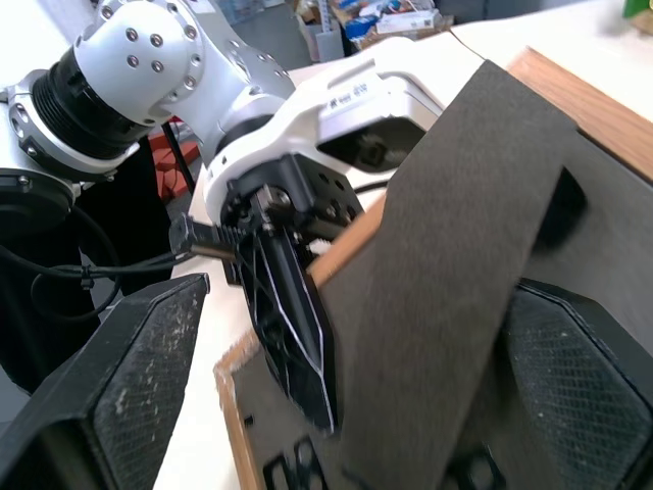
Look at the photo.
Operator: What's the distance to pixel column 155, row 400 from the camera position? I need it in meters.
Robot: roughly 0.071 meters
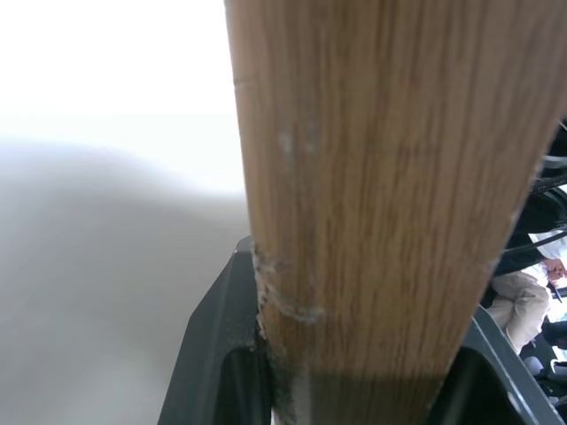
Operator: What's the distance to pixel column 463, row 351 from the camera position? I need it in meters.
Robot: roughly 0.059 meters
